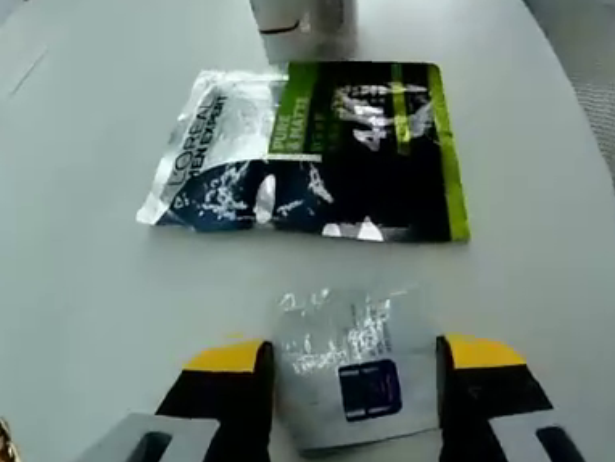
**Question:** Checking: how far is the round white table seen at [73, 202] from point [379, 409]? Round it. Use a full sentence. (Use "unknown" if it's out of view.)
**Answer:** The round white table seen at [73, 202] and point [379, 409] sit about 8 in from each other.

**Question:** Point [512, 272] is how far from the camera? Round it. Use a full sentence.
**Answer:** The range from the camera to point [512, 272] is 5 in.

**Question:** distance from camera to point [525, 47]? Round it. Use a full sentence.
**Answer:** The distance from the camera to point [525, 47] comes out to 8 in.

